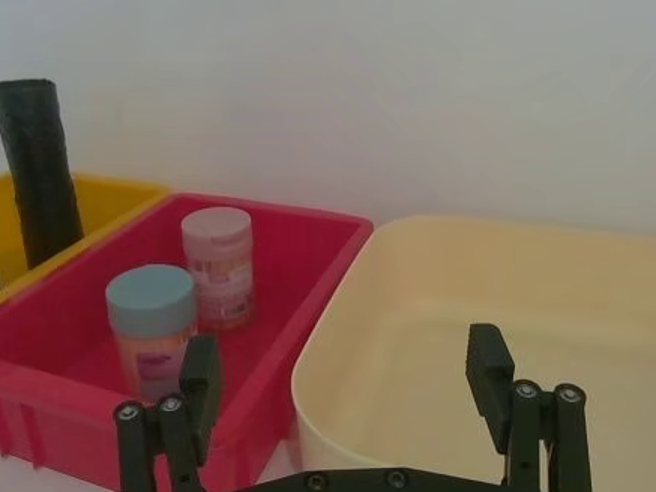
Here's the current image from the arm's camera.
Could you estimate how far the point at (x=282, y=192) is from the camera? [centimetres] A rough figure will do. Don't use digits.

fifty-three centimetres

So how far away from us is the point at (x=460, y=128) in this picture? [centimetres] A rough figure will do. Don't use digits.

forty-four centimetres

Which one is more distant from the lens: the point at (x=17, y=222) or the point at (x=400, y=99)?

the point at (x=17, y=222)

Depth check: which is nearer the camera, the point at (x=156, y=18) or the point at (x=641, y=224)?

the point at (x=641, y=224)

